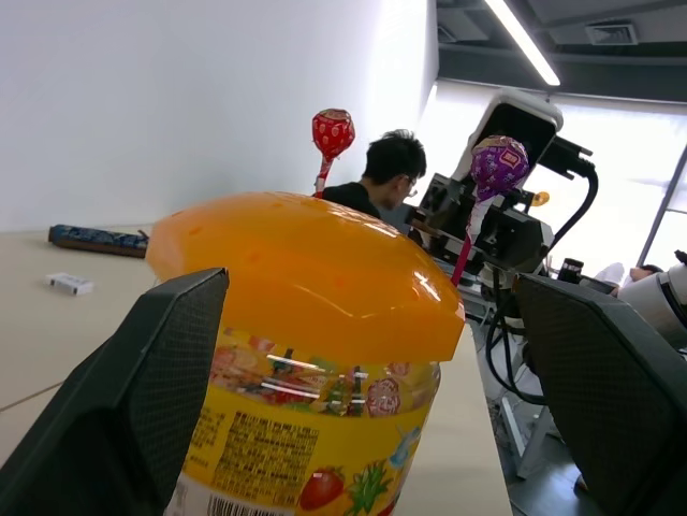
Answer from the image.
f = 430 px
Input: distance camera the point at (515, 263)
In m, please.
Output: 0.246
Input: Judging by depth only, is the point at (88, 359) nearer to the viewer than the domed orange lid @ (302, 259)? True or false?
Output: True.
Input: What distance is the point at (531, 237) from the camera at, in m?
Output: 0.243
Input: Estimate the distance from the camera to the point at (604, 339). In m, please.
Output: 0.069
